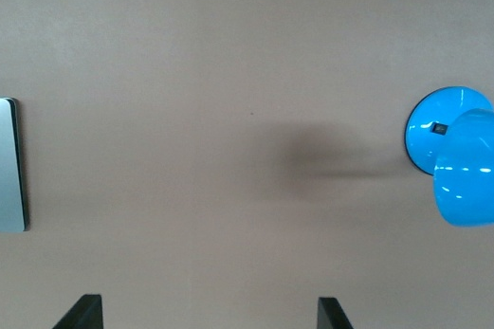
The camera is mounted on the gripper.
The side offset from the fingertips to the blue desk lamp @ x=467, y=145 works out to 22.8 cm to the right.
The gripper's remaining advance to be level with the blue desk lamp @ x=467, y=145 is 18.3 cm.
